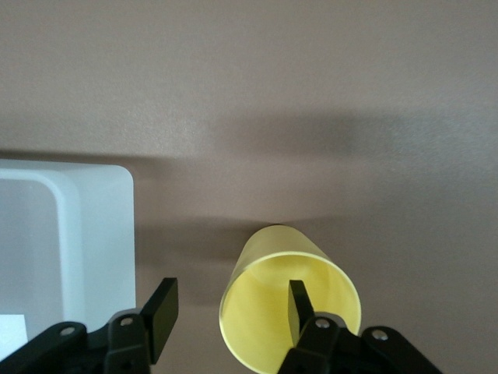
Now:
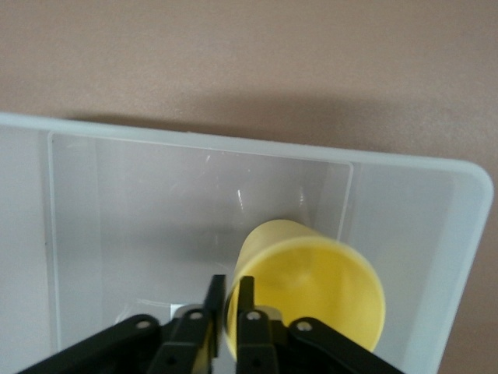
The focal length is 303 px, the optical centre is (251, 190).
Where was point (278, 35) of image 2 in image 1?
[33, 65]
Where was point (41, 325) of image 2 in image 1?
out of view
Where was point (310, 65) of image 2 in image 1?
[68, 89]
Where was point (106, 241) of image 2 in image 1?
out of view
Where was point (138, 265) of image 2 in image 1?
out of view
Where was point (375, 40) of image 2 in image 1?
[122, 63]
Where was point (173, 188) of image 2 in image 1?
out of view
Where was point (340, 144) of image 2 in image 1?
[109, 158]
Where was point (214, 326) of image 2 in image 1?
on the gripper
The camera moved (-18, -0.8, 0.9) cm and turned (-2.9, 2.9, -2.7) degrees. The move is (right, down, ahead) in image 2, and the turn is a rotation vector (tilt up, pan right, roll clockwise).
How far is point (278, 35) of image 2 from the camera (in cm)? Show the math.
In image 1: (33, 65)
Lens distortion: small
Corrected for the turn = (33, 65) rotated by (2.9, -2.9, 2.7) degrees = (10, 30)
Shift in x = 10 - 278 = -268 px
Pixels from centre = 10 - 251 = -241 px
Depth = (focal length * move right - pixels from centre * move ahead) / shift = (303 * (-18) - (-241) * 0.9) / (-268) = (-5454 - (-216.9)) / (-268) = -5237.1 / (-268) = 19.5 cm
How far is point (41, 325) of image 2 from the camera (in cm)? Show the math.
In image 1: out of view, so can't triangulate
Depth ~ 23.3 cm
